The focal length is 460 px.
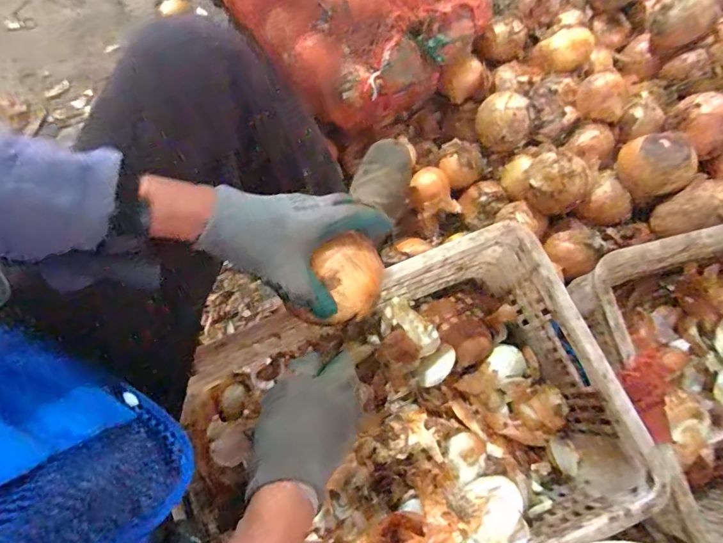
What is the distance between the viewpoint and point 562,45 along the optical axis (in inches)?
30.79

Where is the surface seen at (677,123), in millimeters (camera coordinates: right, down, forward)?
(486, -228, 702)

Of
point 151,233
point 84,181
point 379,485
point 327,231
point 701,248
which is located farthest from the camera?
point 701,248

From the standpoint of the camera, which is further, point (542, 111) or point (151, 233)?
point (542, 111)

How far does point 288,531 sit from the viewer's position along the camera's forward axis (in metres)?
0.325

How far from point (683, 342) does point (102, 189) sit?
29.79 inches

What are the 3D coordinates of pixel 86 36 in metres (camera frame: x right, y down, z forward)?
(-0.640, -0.547, 1.061)

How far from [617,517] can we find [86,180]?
0.592 meters

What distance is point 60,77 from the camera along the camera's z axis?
3.321 ft

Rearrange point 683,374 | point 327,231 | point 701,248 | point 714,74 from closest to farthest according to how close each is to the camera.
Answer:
point 327,231 → point 701,248 → point 683,374 → point 714,74

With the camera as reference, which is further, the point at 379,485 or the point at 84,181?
the point at 379,485

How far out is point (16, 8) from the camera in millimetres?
1107

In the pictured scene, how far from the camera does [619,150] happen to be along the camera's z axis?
2.423ft

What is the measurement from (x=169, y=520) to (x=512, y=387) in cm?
47.9

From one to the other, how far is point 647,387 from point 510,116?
462 millimetres

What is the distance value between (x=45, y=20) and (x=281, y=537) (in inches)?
50.72

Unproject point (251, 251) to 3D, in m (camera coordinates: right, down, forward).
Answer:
(-0.102, -0.019, 0.420)

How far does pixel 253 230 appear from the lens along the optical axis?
42.0cm

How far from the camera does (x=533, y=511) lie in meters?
0.539

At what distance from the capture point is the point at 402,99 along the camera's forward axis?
0.796 m

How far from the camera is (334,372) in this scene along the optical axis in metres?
0.406

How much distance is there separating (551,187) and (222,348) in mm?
520

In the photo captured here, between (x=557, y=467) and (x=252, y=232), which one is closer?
(x=252, y=232)
